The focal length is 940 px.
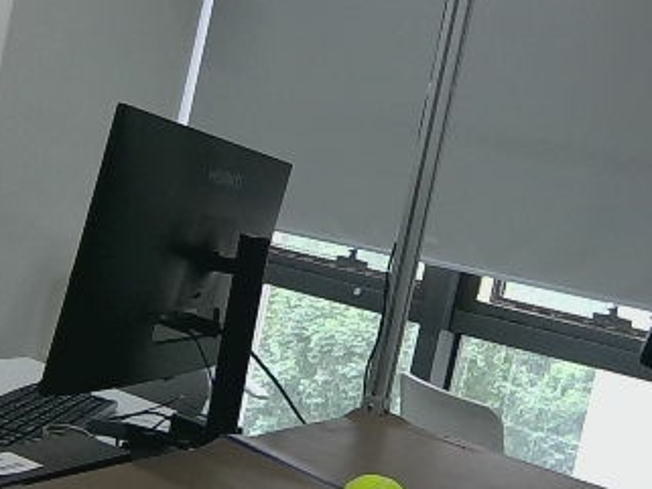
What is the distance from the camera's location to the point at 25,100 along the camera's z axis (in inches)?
85.90

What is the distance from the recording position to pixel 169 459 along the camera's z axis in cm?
94.5

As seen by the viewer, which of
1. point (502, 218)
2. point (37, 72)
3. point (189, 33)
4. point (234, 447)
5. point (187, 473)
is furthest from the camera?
point (189, 33)

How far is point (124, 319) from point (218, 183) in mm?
228

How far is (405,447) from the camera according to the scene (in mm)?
1210

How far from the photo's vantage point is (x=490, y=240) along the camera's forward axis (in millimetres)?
2475

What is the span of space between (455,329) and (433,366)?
124mm

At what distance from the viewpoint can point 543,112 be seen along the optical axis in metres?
2.439

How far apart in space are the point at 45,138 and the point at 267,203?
111.4 cm

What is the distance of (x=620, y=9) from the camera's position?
237.9 centimetres

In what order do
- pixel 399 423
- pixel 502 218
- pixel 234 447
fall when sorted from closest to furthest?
pixel 234 447 → pixel 399 423 → pixel 502 218

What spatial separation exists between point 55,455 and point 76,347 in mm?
121

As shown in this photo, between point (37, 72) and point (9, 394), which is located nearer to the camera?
point (9, 394)

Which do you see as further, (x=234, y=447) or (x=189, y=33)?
(x=189, y=33)

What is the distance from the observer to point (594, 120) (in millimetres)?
2394

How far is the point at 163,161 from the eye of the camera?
1.037 meters

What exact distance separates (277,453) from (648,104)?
1650mm

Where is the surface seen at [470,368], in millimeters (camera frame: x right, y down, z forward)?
(418, 360, 2748)

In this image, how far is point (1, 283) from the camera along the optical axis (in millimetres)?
2221

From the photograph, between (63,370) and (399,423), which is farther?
(399,423)

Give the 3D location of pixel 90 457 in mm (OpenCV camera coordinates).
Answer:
(-253, 229, 1005)

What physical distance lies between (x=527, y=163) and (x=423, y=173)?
1177 mm

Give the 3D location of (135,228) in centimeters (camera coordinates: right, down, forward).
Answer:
(-20.7, -1.8, 101.5)
